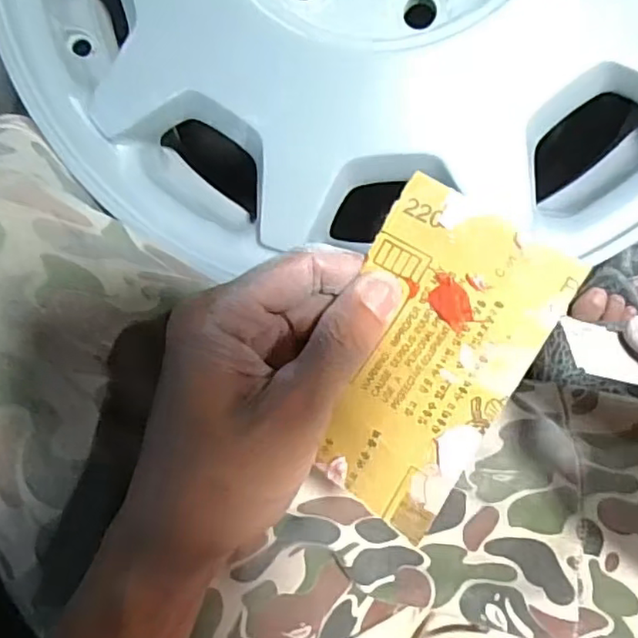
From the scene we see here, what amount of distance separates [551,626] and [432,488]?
0.510ft

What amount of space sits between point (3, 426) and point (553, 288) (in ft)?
0.700

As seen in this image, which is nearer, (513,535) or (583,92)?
(583,92)

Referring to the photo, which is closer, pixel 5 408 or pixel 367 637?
pixel 5 408

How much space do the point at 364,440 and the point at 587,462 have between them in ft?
0.639

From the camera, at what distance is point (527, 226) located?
30.7 centimetres

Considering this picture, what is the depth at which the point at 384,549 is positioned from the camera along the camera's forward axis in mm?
324

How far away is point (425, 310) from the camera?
0.765 feet

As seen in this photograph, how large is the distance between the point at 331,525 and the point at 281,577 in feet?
0.121

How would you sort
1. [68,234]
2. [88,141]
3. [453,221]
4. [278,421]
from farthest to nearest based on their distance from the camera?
[88,141]
[68,234]
[453,221]
[278,421]

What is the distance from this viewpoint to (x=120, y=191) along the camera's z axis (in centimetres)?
33.0

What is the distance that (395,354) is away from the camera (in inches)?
9.01

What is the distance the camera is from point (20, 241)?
234mm

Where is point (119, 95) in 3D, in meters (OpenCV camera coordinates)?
(-0.106, -0.118, 0.327)

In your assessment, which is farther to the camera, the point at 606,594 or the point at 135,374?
the point at 606,594

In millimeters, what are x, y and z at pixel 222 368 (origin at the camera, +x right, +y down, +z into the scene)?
(-34, 17, 214)

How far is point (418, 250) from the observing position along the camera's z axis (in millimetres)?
229

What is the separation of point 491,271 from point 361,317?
0.051 m

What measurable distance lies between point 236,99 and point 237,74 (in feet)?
0.040

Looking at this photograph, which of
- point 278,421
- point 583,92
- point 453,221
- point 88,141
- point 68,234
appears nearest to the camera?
point 278,421

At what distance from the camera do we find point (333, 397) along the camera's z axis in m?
0.213

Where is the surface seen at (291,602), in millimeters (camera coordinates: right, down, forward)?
(-14, 141, 306)

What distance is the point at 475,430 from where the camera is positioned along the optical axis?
0.209m
